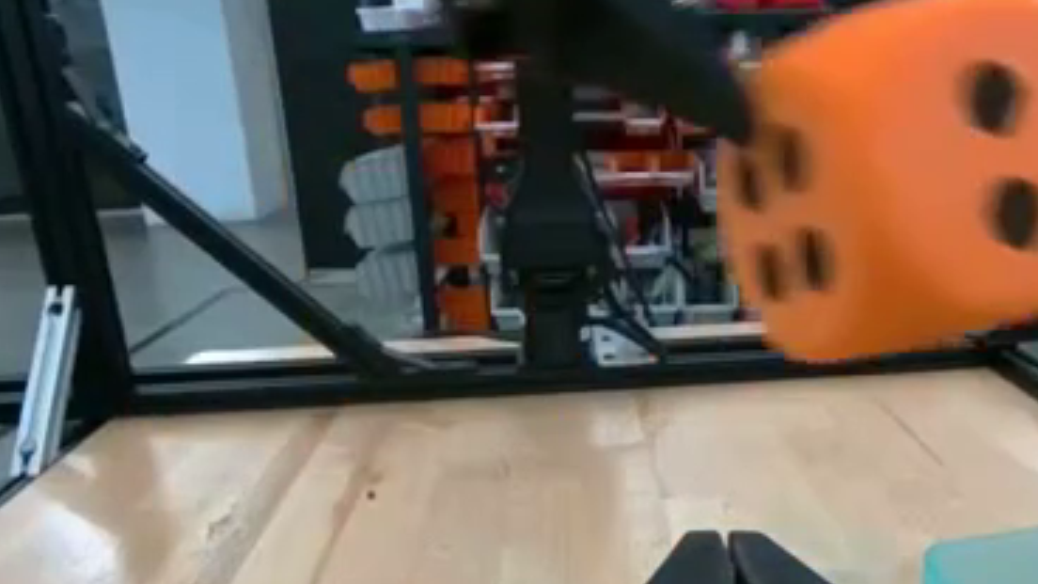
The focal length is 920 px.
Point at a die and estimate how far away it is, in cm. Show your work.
Position in the image: (923, 196)
Edges: (878, 4), (966, 331)
Apparent size = √((966 − 878)² + (331 − 4)²) = 339 px
Real size ≈ 8.0 cm
Depth = focal length × real size ÷ apparent size = 920 × 8.0 ÷ 339 = 21.7 cm
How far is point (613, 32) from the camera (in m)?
0.246
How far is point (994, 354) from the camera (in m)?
0.771
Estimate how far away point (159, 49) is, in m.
4.622
